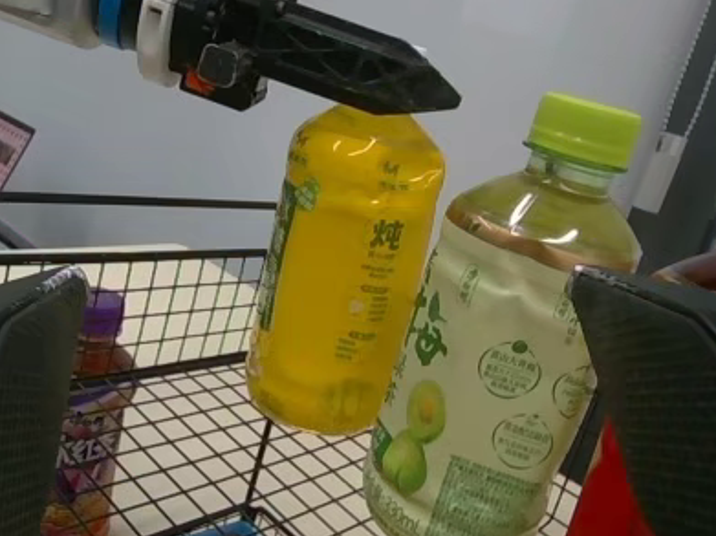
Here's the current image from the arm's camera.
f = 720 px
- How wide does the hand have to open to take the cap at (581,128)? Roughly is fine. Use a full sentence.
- To grasp the cap at (581,128), the gripper must open about 16mm.
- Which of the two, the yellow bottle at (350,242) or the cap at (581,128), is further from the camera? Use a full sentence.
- Of the yellow bottle at (350,242) and the cap at (581,128), the more remote from the camera is the yellow bottle.
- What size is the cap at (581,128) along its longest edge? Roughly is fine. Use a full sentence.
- Based on the photo, the length of the cap at (581,128) is estimated at 28mm.
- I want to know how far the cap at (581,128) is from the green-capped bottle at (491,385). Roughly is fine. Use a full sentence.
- The segment joining the cap at (581,128) and the green-capped bottle at (491,385) has a length of 76mm.
